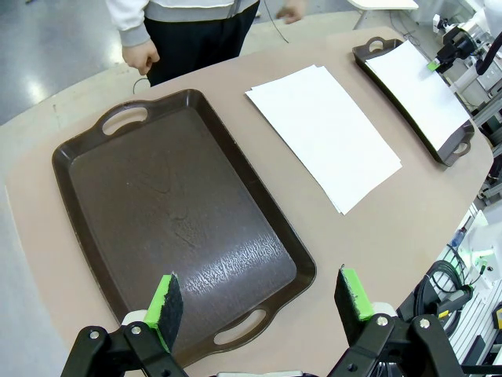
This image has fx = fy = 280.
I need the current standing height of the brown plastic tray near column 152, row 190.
2.3 centimetres
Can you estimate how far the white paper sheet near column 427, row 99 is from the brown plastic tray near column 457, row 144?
15.5 centimetres
